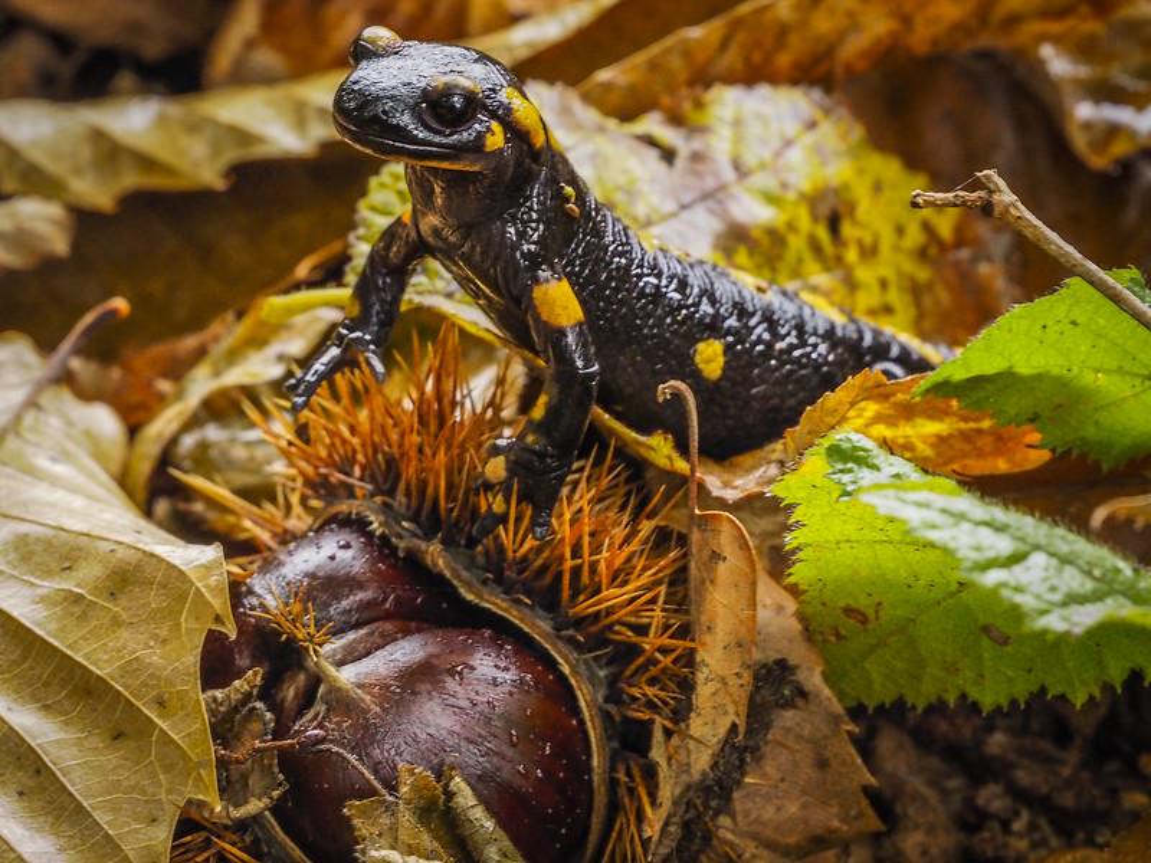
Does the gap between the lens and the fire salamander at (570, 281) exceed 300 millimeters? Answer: No
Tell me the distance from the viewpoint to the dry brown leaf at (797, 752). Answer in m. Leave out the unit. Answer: 0.172
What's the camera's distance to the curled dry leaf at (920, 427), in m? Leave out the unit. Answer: 0.184
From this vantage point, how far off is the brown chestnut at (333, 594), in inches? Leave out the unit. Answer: 6.7
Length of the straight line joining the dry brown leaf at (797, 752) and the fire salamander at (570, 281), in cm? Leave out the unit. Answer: 4.8
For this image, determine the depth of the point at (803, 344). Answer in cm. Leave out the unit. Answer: 19.1
